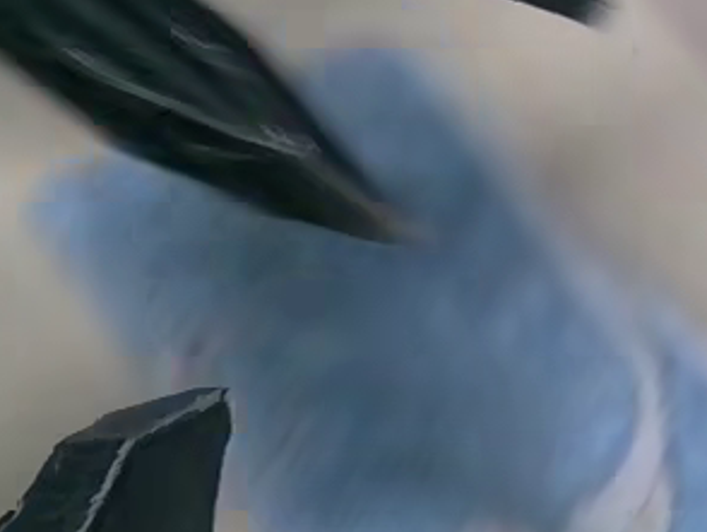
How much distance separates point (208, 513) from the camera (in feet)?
0.32

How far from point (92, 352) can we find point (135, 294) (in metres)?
0.02

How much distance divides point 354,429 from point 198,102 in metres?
0.11

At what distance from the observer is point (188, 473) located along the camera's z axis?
9.0 cm

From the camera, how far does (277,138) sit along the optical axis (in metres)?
0.14

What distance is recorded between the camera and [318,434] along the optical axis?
0.23m

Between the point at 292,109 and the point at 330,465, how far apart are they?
0.350 ft

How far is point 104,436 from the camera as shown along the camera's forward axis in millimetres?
80

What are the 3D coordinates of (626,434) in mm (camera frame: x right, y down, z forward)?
(71, 44, 240)

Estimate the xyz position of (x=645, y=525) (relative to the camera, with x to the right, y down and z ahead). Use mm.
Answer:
(72, 64, 226)

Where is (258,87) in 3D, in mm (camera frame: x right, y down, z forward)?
(-13, -26, 141)

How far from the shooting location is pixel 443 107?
0.29 metres

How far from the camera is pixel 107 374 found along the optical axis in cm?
23.3

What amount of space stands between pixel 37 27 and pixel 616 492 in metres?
0.17

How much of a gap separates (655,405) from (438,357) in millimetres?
61

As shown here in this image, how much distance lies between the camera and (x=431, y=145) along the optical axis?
278 millimetres

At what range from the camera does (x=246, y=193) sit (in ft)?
0.47
